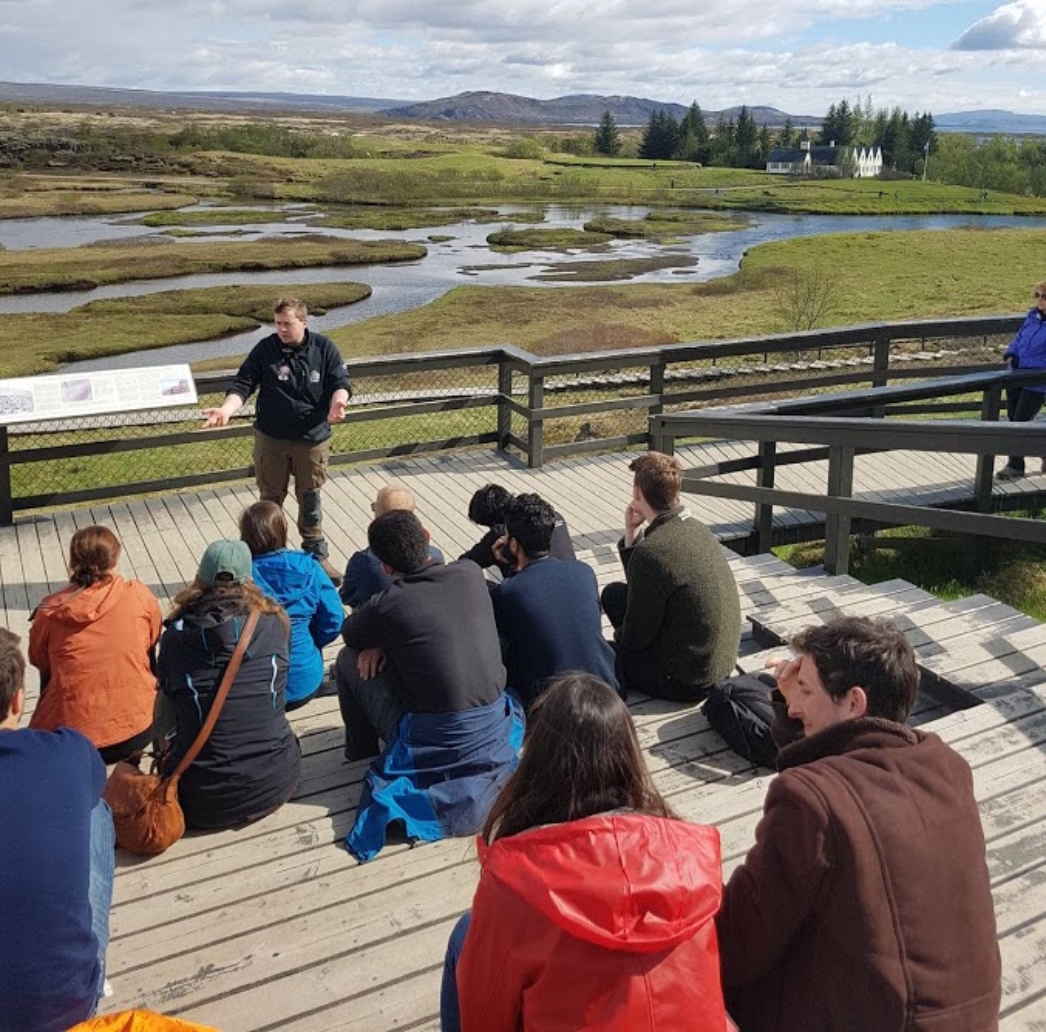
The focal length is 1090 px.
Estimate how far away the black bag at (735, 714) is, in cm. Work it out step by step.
Endpoints: (756, 671), (756, 767)
Real size: about 34.7 cm
Size in the image = 767 - 671 = 96 px
Distance = focal length * real size / size in the image = 1090 * 34.7 / 96 = 394.0 cm
